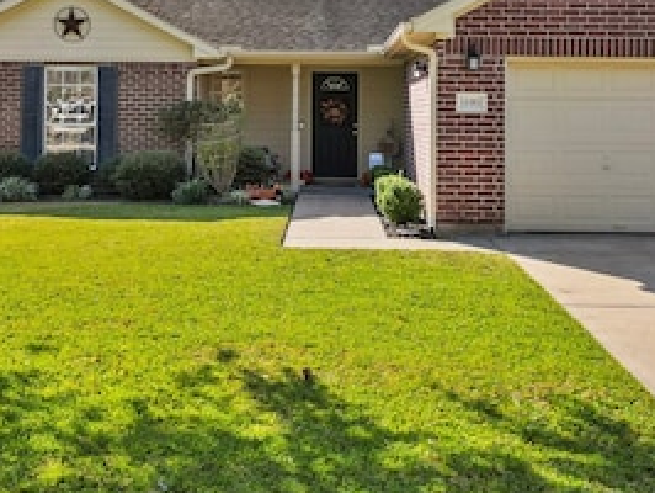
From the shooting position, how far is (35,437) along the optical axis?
15.5 ft

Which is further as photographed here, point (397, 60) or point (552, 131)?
point (397, 60)

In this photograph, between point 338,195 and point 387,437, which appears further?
point 338,195

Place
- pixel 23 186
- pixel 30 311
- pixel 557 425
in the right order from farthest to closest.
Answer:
pixel 23 186 > pixel 30 311 > pixel 557 425

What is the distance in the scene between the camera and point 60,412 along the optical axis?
5.08 meters

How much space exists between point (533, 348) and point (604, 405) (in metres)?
1.14

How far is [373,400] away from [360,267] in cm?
400

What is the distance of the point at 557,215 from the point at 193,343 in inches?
255

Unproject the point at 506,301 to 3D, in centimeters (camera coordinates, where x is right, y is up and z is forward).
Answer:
(150, -44, 780)

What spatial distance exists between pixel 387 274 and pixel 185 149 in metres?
8.24

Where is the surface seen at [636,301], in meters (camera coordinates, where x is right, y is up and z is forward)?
(2.66, -0.45, 7.96)

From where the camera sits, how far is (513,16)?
36.0ft

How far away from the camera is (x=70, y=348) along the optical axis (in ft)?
20.8

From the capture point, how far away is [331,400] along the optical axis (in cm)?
531

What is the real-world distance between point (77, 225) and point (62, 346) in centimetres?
616

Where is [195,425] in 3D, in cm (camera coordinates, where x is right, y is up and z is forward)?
(-68, -90, 491)

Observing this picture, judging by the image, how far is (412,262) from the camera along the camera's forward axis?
950cm

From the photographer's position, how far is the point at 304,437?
4757 millimetres

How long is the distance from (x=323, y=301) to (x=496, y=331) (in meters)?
1.56

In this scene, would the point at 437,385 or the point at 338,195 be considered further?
the point at 338,195

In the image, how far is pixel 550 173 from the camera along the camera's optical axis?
11482 mm

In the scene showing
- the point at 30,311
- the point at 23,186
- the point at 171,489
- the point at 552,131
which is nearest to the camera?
the point at 171,489

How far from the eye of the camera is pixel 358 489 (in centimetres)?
416
